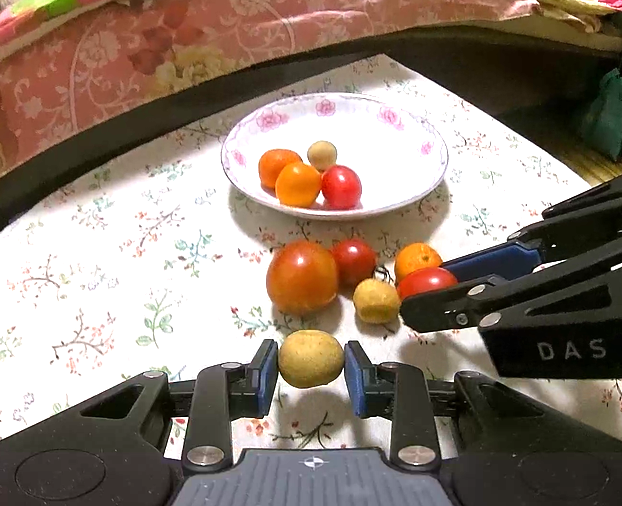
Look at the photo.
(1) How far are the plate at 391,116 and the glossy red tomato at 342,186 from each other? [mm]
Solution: 128 mm
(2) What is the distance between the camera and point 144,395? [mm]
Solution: 80 mm
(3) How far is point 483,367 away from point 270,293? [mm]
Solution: 133 mm
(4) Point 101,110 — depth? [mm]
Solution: 299 mm
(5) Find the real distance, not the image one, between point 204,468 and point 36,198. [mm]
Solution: 391 mm
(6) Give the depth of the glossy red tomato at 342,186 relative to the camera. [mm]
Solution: 250 mm
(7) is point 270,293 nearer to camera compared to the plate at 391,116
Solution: yes
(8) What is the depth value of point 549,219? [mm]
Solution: 139 mm
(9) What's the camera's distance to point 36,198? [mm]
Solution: 306 mm
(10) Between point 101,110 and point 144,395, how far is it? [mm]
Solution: 333 mm
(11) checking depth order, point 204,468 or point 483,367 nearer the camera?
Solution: point 204,468
